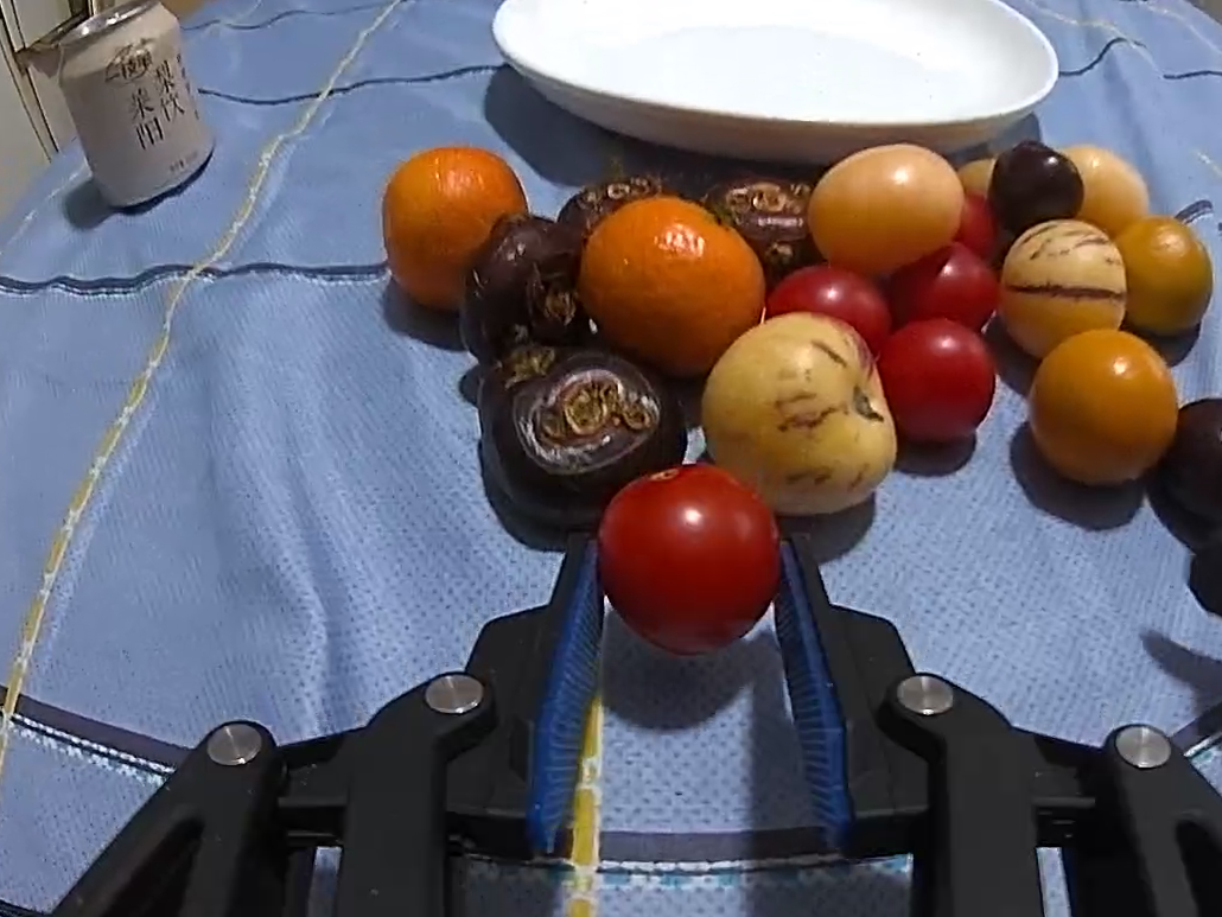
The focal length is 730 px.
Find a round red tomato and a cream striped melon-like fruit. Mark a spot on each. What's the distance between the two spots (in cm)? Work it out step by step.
Round red tomato: pixel (692, 555), depth ≈ 10.7 cm
Cream striped melon-like fruit: pixel (799, 416), depth ≈ 13.4 cm
Gap across the image ≈ 2.8 cm
Depth gap = 13.4 − 10.7 = 2.7 cm
Straight-line distance = √(gap across the image² + depth gap²) = √(2.8² + 2.7²) = 3.9 cm
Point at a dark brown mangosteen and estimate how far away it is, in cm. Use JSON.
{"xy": [579, 422], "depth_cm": 14.9}
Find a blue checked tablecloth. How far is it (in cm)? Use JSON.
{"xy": [140, 500], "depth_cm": 15.3}
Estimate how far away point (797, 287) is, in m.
0.17
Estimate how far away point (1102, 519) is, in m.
0.15
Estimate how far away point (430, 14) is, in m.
0.41
